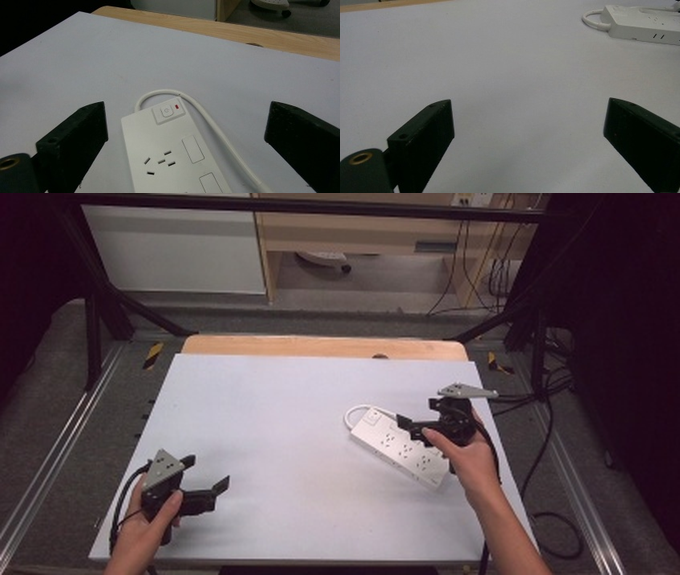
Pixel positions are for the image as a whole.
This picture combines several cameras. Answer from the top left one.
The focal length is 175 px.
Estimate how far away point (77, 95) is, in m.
0.31
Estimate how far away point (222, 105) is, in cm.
24.5
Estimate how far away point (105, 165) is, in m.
0.21
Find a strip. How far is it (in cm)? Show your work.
Location: (176, 157)
Edge pixels: (129, 159), (206, 144)
Size in pixels = √((206 − 129)² + (159 − 144)²) = 78 px
Real size ≈ 8.5 cm
Distance from the camera = focal length × real size ÷ size in pixels = 175 × 8.5 ÷ 78 = 19.1 cm
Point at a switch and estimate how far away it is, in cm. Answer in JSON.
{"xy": [166, 111], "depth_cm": 22.1}
